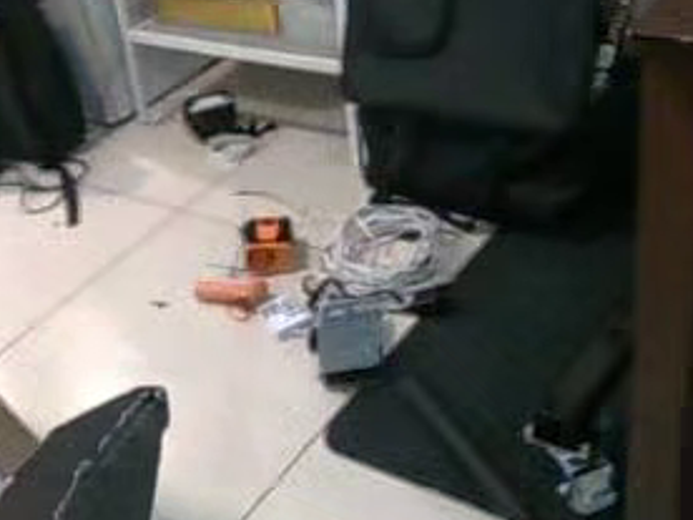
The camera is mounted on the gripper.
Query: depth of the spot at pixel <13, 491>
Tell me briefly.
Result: Estimated at 3.5 inches.
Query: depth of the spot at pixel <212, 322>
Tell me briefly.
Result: Estimated at 56.2 inches.
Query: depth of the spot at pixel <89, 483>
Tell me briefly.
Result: Estimated at 3.4 inches.
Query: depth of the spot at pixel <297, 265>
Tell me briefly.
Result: Estimated at 58.9 inches.
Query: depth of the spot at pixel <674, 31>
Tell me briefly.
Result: Estimated at 21.1 inches.
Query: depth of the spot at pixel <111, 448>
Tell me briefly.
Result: Estimated at 3.6 inches.
